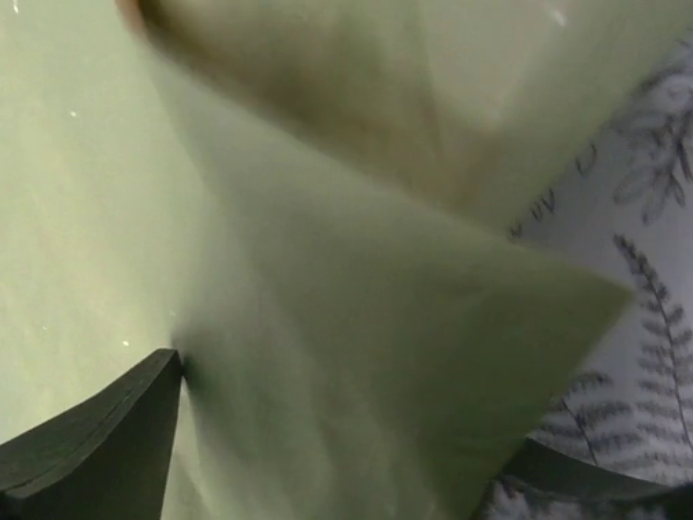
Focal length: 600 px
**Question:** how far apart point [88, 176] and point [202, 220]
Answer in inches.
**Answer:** 2

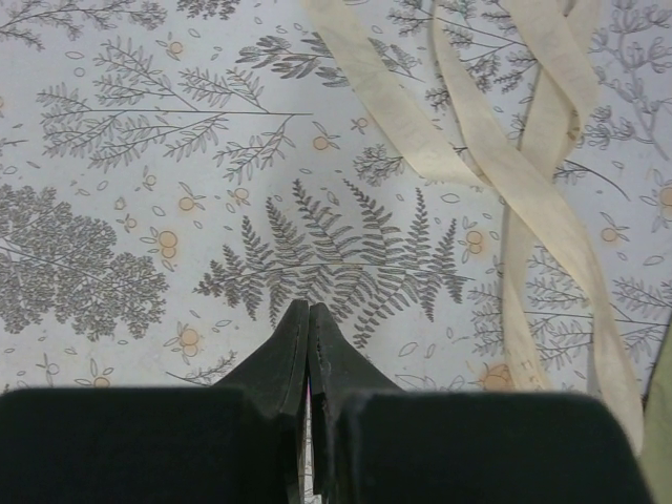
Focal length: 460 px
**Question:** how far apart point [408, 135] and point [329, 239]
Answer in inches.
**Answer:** 3

